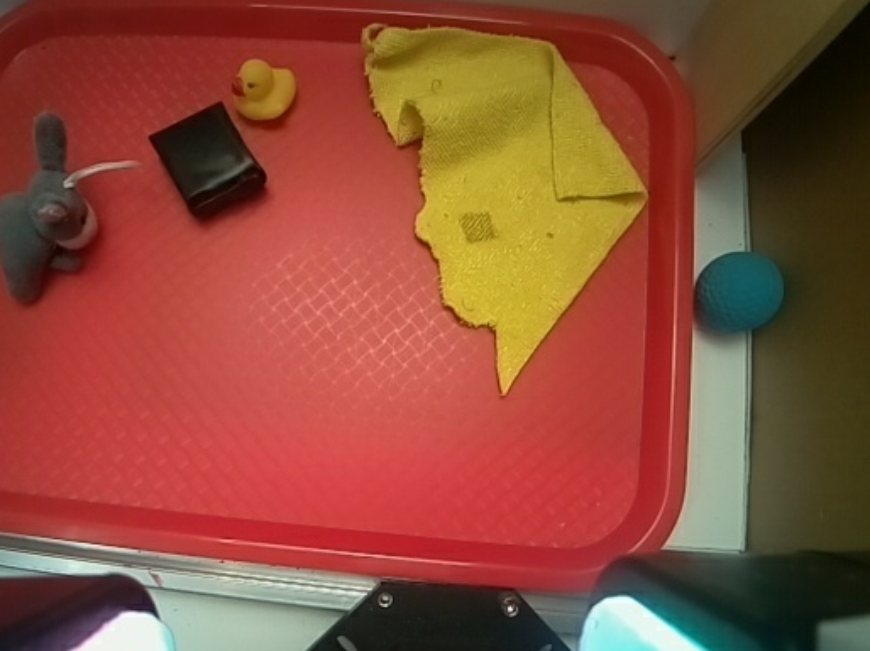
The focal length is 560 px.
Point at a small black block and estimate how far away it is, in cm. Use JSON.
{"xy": [209, 156], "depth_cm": 28.3}
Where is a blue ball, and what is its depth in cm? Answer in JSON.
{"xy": [740, 291], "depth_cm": 26.8}
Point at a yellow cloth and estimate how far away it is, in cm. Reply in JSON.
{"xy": [515, 181], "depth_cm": 29.5}
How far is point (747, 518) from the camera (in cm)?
28.2
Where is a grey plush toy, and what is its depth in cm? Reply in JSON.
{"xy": [44, 224], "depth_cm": 25.8}
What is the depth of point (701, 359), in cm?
29.1
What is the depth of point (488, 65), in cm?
30.0
